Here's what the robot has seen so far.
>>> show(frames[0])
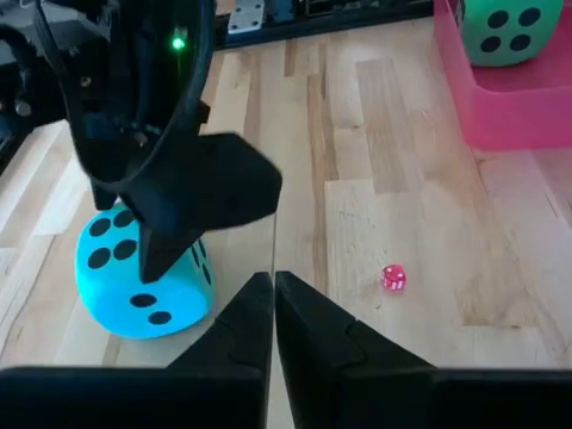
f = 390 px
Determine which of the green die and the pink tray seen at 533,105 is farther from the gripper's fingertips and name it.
green die
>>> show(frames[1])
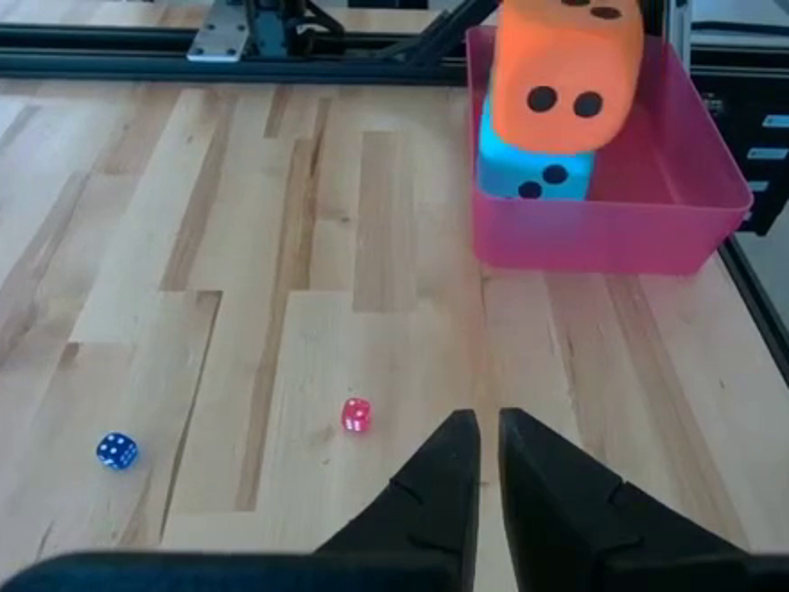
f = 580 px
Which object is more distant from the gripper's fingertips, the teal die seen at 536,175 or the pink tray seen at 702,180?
pink tray
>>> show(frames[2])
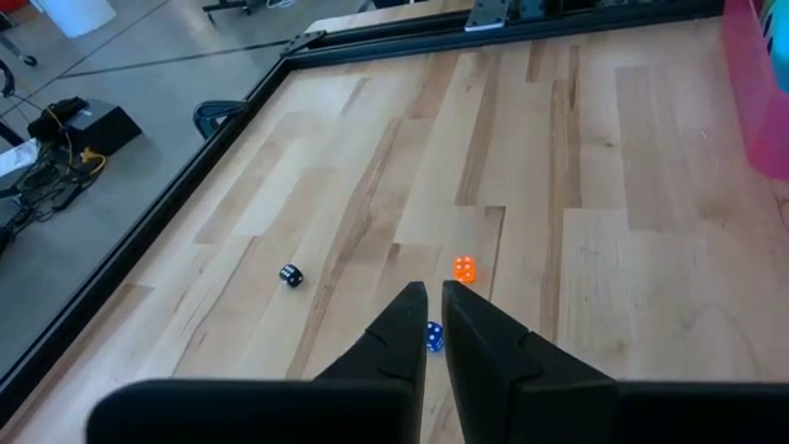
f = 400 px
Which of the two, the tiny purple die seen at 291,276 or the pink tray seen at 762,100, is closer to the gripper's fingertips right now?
tiny purple die
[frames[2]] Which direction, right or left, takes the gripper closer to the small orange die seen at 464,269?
right
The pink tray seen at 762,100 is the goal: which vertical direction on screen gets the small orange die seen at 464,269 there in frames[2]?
up
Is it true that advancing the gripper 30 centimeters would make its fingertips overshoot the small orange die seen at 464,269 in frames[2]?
yes
